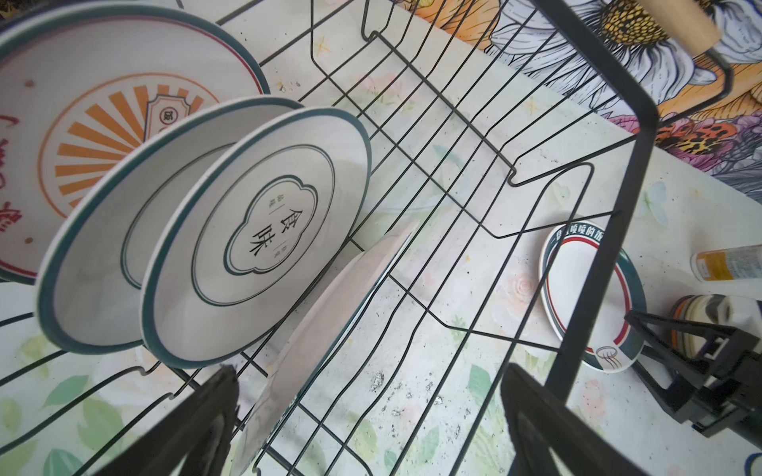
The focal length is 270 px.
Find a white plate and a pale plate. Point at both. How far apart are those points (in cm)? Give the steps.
White plate: at (93, 266), depth: about 10.9 cm
Pale plate: at (255, 233), depth: about 16.4 cm
Offset in the image plane: about 4.4 cm
Depth offset = 16.4 - 10.9 = 5.5 cm
Total distance = sqrt(offset in the image plane^2 + depth offset^2) = sqrt(4.4^2 + 5.5^2) = 7.0 cm
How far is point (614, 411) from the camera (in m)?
0.34
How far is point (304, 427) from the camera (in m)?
0.24
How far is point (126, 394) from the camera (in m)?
0.21
